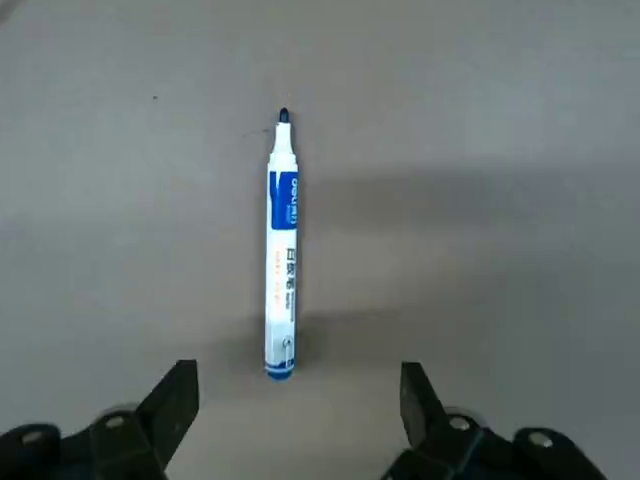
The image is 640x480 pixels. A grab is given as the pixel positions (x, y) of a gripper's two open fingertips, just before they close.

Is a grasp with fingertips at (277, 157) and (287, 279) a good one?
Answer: No

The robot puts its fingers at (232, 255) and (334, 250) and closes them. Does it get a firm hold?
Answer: Yes

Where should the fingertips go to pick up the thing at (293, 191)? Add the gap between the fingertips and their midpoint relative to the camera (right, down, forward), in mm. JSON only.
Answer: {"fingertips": [[246, 250], [319, 252]], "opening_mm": 37, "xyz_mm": [-20, 3, 197]}

